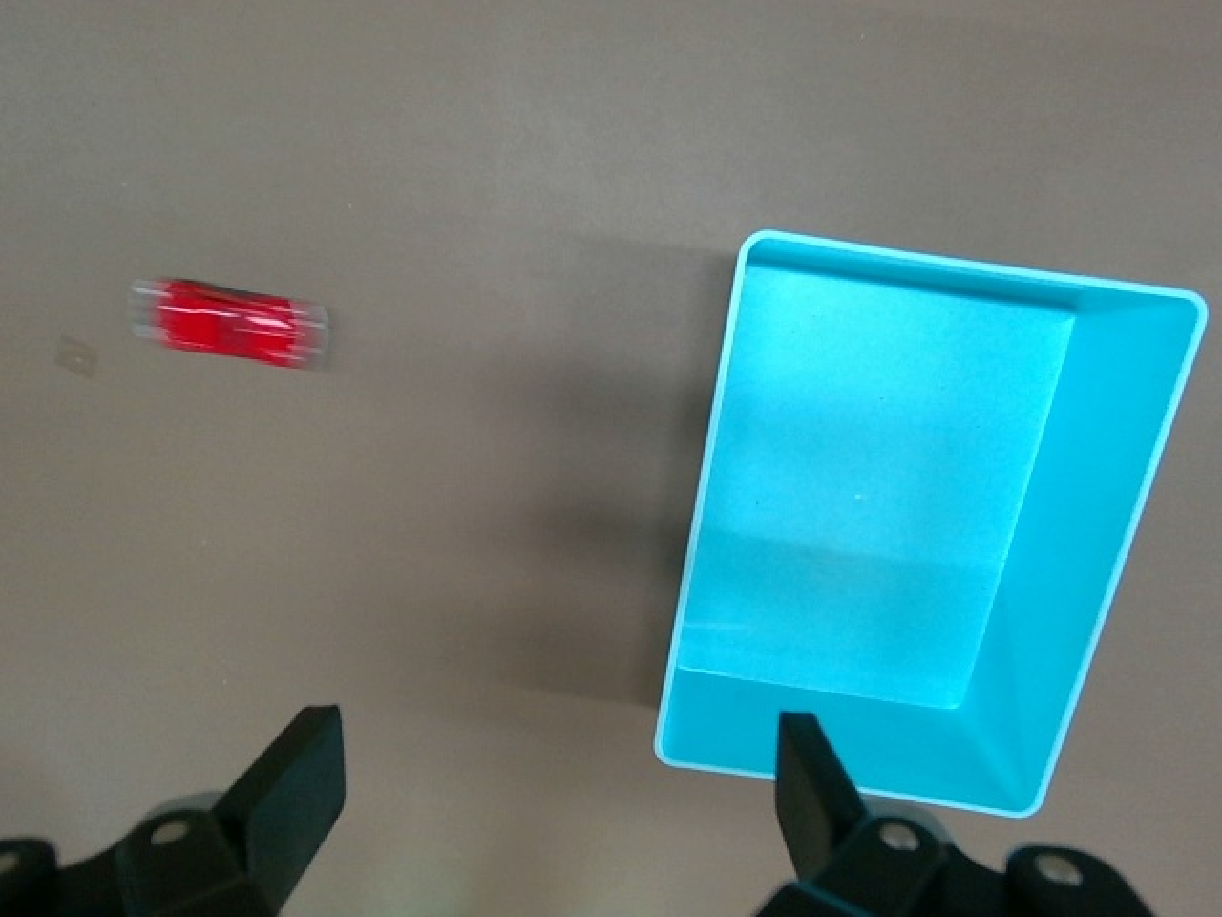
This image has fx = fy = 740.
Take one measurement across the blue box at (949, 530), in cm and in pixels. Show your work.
Real size ≈ 25.4 cm
Opposite edges: (700, 488), (1123, 561)
Apparent size = √((1123 − 700)² + (561 − 488)²) = 429 px
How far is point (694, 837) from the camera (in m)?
0.586
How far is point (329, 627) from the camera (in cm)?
55.6
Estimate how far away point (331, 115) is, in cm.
46.7
